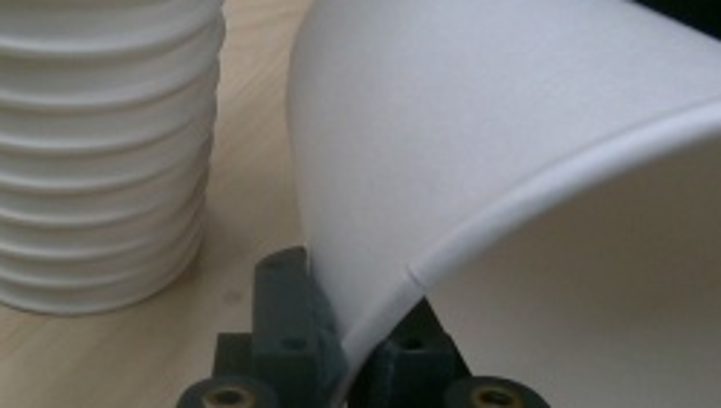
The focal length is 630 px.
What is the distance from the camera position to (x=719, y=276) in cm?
14.6

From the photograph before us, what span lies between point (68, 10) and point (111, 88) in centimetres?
2.1

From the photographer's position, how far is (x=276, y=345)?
7.7cm

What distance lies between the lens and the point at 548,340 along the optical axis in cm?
17.8

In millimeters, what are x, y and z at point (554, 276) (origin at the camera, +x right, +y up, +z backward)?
(51, -20, -177)

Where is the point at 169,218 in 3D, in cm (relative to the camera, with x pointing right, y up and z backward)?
(-5.7, -0.4, -18.2)

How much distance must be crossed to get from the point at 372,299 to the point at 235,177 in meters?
0.176

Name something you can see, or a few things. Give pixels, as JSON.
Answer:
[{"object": "cup", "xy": [580, 204]}]

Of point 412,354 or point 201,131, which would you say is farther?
point 201,131

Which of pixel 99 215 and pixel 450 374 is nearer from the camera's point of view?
pixel 450 374

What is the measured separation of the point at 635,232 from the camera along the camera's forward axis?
16.2 centimetres

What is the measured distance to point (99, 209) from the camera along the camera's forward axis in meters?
0.162

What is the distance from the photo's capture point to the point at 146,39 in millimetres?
138

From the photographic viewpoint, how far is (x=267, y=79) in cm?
30.9

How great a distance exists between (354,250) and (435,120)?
0.068 ft

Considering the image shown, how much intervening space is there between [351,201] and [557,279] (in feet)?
0.328

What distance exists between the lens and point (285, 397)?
75 mm

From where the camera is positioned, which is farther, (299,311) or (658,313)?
(658,313)
